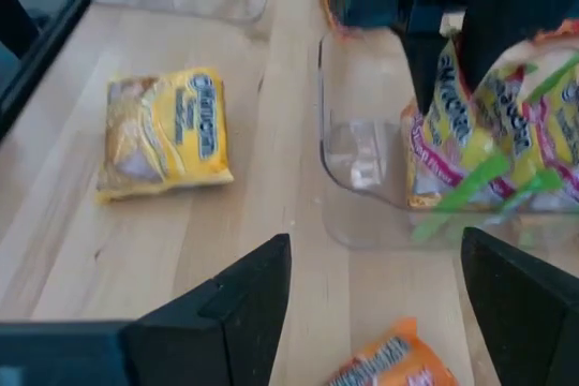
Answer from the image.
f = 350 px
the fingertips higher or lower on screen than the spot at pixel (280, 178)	lower
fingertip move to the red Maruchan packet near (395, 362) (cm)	right: 2.7, down: 12.7 and forward: 7.7
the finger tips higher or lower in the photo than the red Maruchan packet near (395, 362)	higher
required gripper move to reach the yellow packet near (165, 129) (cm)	left: 16.0, up: 0.2 and forward: 20.5
